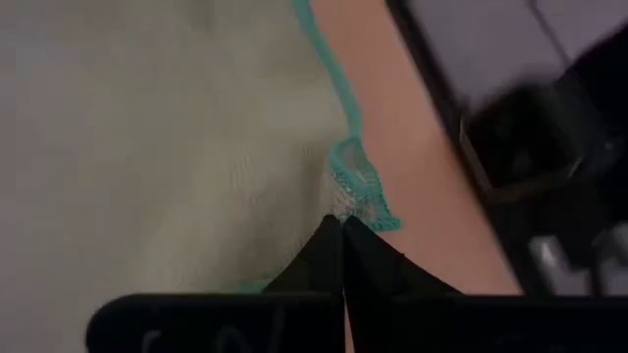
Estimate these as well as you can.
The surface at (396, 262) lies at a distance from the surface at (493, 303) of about 3.7 centimeters.
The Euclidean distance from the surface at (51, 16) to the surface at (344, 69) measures 13.3 centimeters.
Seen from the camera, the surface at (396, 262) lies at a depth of 7.1 centimeters.
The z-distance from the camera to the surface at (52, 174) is 11.5 centimeters.
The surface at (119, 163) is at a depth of 12.4 centimeters.
